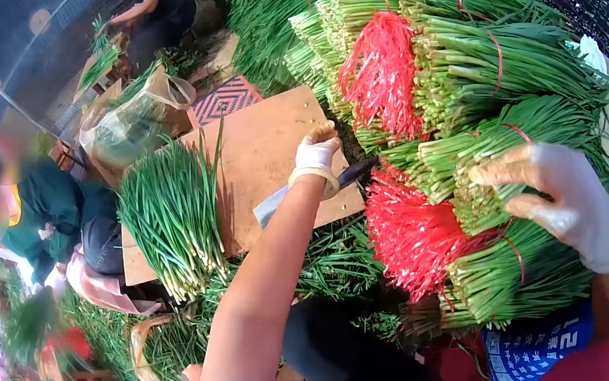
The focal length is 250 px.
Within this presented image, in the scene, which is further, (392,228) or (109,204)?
(109,204)

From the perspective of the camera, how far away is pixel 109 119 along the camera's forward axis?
90.1 centimetres

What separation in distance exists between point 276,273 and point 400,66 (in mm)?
339

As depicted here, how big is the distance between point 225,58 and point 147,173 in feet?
3.708

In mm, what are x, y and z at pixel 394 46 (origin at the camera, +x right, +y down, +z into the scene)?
(142, -227, 337)

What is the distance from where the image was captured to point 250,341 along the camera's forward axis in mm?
215

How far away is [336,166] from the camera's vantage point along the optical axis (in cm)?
54.8

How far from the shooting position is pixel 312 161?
0.379 metres

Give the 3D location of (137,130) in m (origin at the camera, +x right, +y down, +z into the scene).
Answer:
(-0.819, -0.296, 1.024)

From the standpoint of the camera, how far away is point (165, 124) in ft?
3.589

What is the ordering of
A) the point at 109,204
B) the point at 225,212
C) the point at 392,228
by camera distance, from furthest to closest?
the point at 109,204, the point at 225,212, the point at 392,228

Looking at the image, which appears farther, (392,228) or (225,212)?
(225,212)

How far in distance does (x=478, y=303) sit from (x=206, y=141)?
2.370 feet

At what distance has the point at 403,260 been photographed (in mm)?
364

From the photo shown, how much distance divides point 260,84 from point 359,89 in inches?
40.15

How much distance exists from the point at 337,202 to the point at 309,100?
300mm

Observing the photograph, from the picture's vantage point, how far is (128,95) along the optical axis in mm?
1115

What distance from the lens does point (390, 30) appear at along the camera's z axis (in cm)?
35.0

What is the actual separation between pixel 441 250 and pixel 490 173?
206 millimetres

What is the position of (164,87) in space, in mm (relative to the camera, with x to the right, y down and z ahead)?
(-689, -506, 1034)

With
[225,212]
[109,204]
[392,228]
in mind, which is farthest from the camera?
[109,204]

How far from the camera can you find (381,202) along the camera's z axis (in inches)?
16.19
